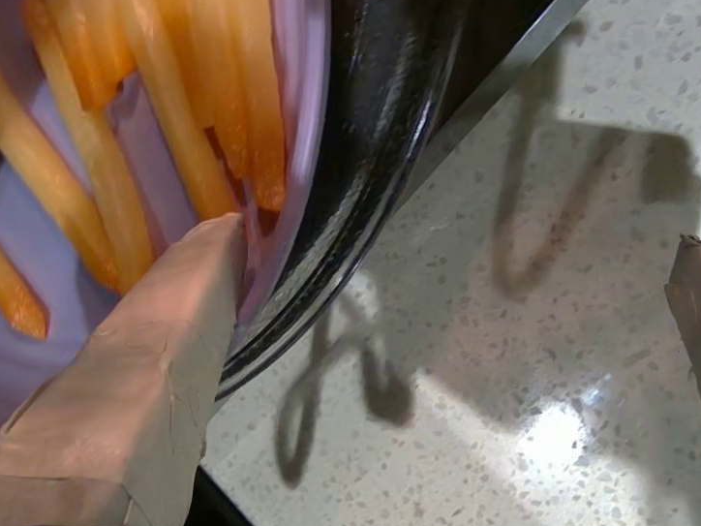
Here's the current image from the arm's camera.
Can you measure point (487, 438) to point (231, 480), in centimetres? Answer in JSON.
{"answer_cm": 10.7}
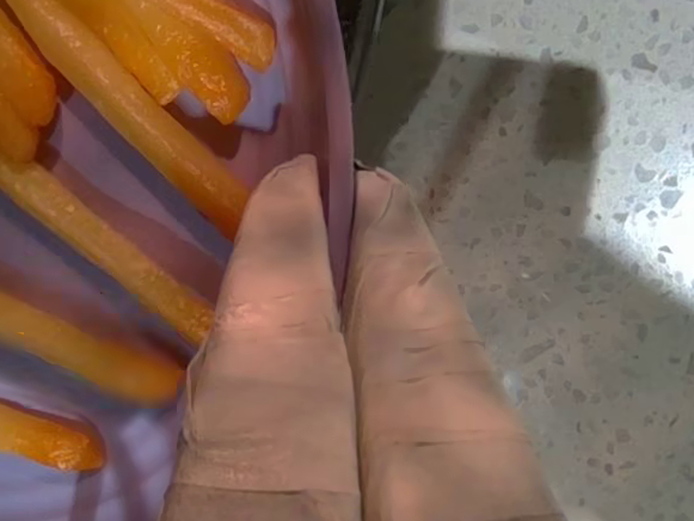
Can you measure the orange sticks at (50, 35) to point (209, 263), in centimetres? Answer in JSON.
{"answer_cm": 5.4}
